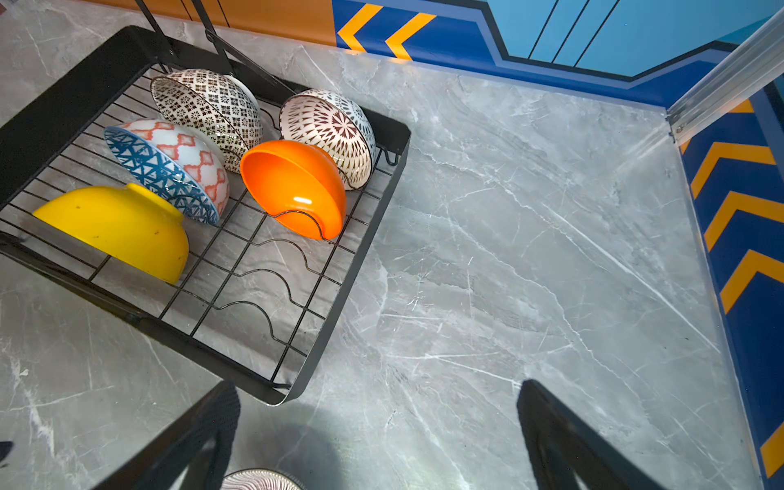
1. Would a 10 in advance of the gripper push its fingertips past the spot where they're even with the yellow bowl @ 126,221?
yes
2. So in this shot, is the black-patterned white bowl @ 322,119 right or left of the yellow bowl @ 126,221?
right
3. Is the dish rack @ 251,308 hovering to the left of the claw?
yes
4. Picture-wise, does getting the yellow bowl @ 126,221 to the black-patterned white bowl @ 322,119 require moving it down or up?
up
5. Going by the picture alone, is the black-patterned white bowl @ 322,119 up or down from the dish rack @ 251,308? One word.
up
